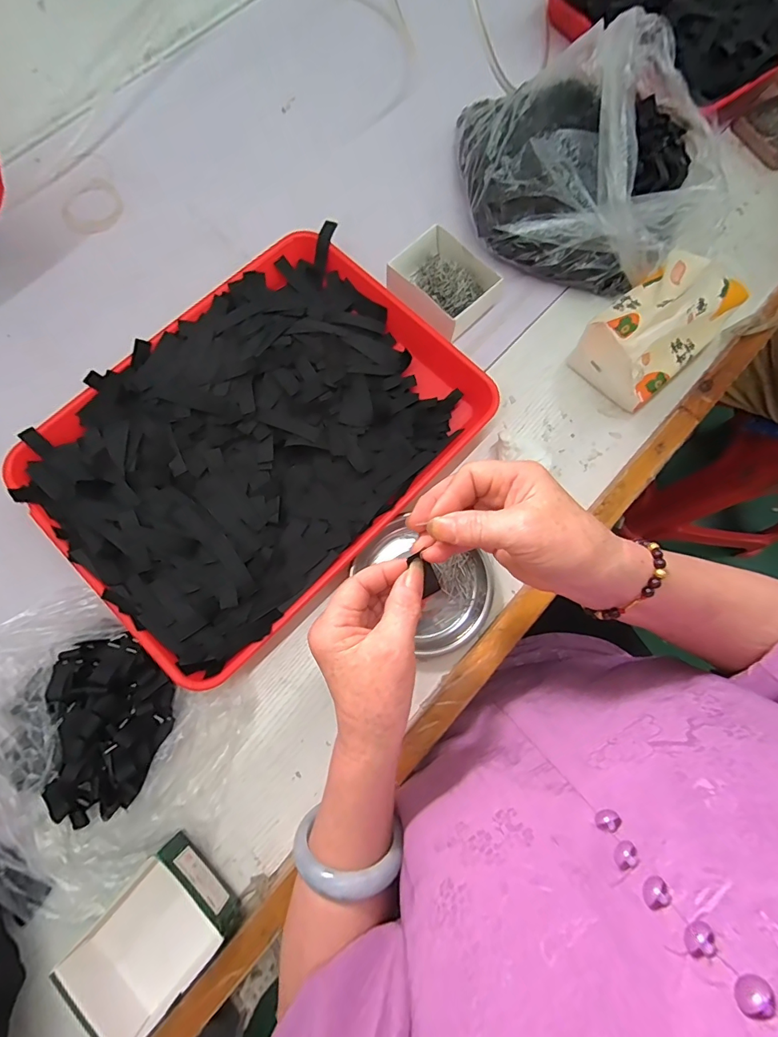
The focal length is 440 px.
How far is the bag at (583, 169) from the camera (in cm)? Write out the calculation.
Edge pixels: (477, 235), (699, 110)
Real size ≈ 28.1 cm
Size in the image = √((699 − 477)² + (235 − 110)²) = 255 px
Distance = focal length × real size ÷ size in the image = 440 × 28.1 ÷ 255 = 48.5 cm
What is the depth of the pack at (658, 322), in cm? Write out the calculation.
Edge pixels: (593, 387), (718, 267)
Real size ≈ 17.7 cm
Size in the image = √((718 − 593)² + (387 − 267)²) = 173 px
Distance = focal length × real size ÷ size in the image = 440 × 17.7 ÷ 173 = 45.0 cm
